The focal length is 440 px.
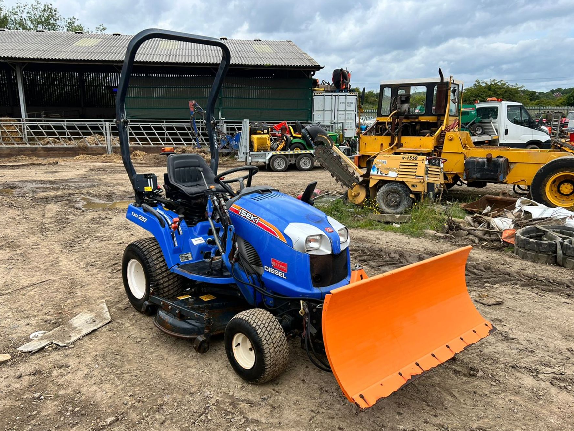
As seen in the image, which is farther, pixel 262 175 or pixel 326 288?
pixel 262 175

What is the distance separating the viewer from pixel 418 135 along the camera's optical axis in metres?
9.15

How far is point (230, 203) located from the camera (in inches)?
138

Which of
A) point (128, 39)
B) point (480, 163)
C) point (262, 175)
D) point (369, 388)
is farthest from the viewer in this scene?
point (128, 39)

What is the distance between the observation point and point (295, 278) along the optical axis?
2.97m

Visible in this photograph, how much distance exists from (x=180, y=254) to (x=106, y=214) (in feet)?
16.4

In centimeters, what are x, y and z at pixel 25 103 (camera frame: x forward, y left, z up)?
(2301, 1346, 577)

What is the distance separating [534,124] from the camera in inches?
546

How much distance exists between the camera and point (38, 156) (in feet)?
57.5

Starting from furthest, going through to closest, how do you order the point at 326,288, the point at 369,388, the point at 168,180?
the point at 168,180 → the point at 326,288 → the point at 369,388

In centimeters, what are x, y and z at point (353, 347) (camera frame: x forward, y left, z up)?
(266, -40, -79)

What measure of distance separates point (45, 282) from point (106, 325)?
57.7 inches

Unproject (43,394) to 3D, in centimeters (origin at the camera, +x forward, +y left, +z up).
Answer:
(293, 161, -119)

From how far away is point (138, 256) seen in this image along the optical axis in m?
3.96

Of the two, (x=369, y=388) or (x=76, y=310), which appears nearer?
(x=369, y=388)

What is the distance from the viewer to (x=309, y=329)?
9.45 ft

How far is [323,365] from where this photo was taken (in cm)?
293

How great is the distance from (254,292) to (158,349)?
948mm

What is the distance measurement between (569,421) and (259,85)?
2036 cm

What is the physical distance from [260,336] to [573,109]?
125ft

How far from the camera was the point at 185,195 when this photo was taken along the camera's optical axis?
12.8ft

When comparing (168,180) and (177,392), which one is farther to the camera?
(168,180)

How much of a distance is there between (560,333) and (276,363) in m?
2.60
